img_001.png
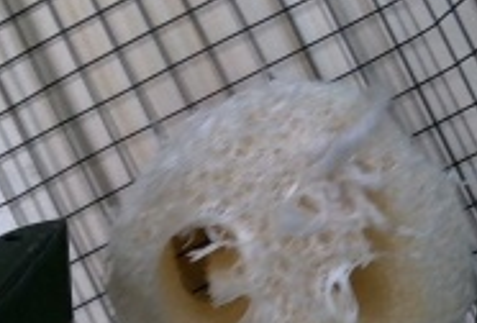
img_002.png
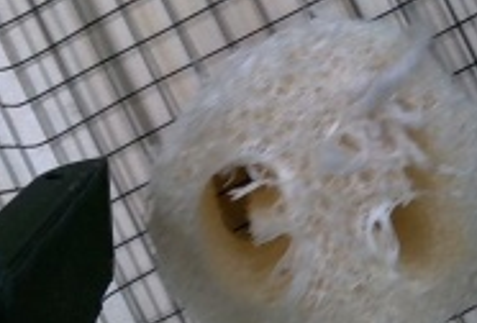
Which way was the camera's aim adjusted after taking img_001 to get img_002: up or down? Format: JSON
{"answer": "down"}

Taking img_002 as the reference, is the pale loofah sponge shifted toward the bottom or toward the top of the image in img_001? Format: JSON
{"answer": "toward the bottom"}

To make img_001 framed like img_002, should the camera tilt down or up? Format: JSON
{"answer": "down"}

